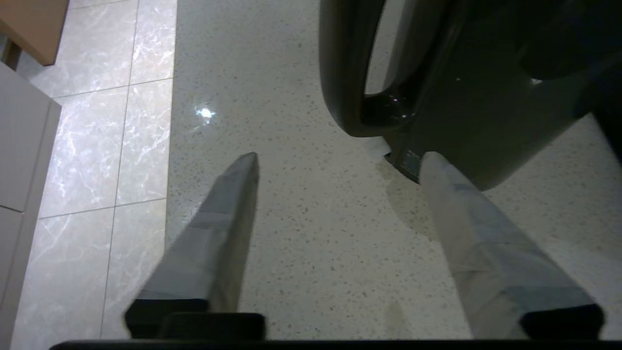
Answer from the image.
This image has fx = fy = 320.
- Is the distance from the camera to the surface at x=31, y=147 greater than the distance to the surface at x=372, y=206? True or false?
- true
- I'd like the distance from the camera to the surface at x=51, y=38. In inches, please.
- 51.7 inches
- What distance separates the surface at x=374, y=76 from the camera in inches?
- 13.2 inches
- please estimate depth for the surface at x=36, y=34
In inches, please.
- 49.1 inches
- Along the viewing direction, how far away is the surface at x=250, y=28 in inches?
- 14.2 inches
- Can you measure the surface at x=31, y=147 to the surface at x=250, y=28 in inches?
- 45.2 inches
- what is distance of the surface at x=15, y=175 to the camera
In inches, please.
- 39.9 inches
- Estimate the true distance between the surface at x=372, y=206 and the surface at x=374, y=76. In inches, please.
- 5.9 inches
